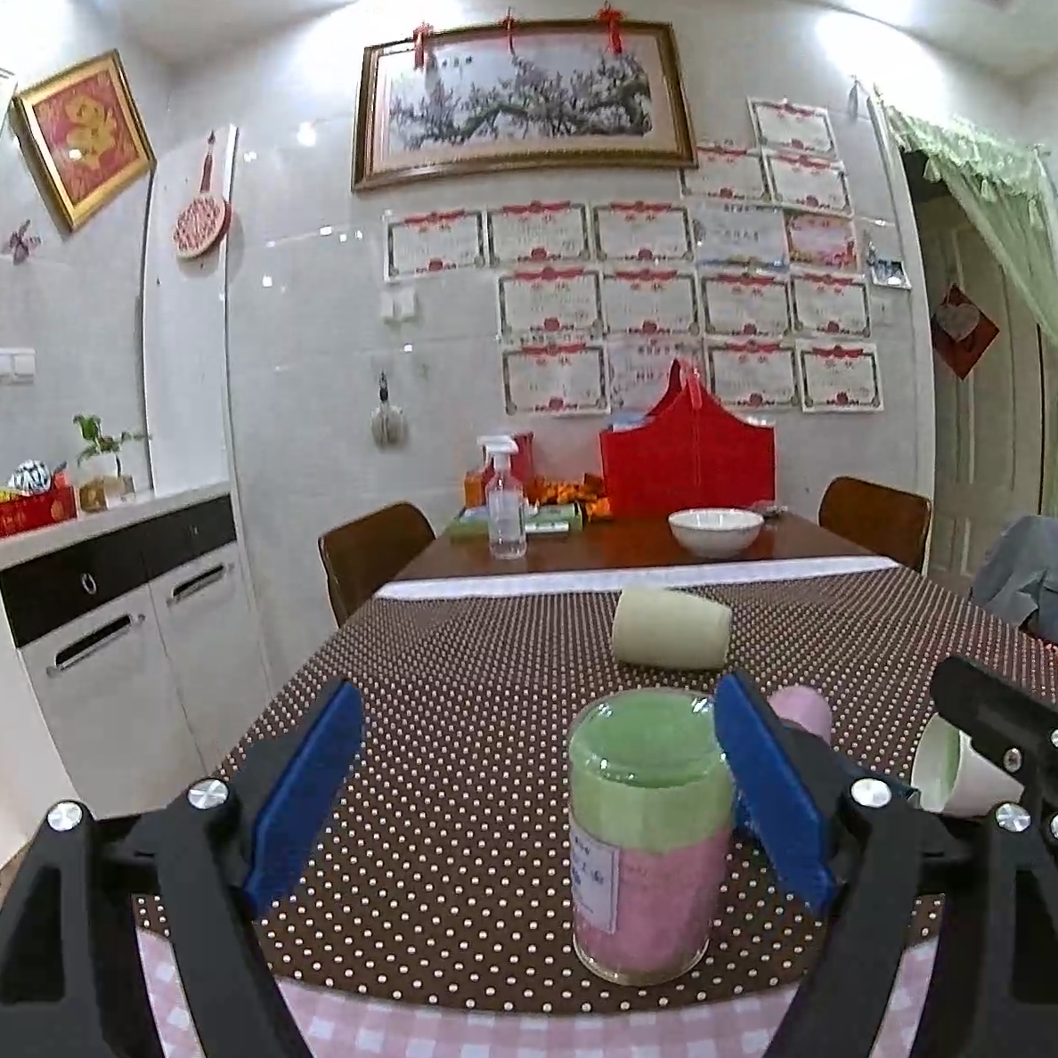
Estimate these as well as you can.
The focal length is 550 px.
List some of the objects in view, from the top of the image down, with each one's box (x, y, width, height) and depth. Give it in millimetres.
1. framed tree painting: [353, 20, 343, 171], 1182 mm
2. red basket: [600, 360, 176, 157], 1213 mm
3. green potted plant: [73, 414, 76, 83], 995 mm
4. clear spray bottle: [483, 435, 43, 124], 978 mm
5. brown wooden chair: [818, 476, 114, 96], 1003 mm
6. brown wooden chair: [319, 502, 116, 125], 965 mm
7. white bowl: [668, 509, 95, 49], 868 mm
8. white cabinet: [150, 543, 121, 227], 1287 mm
9. white cabinet: [20, 586, 185, 232], 867 mm
10. beige cup: [612, 587, 120, 84], 490 mm
11. white cup: [909, 715, 114, 103], 262 mm

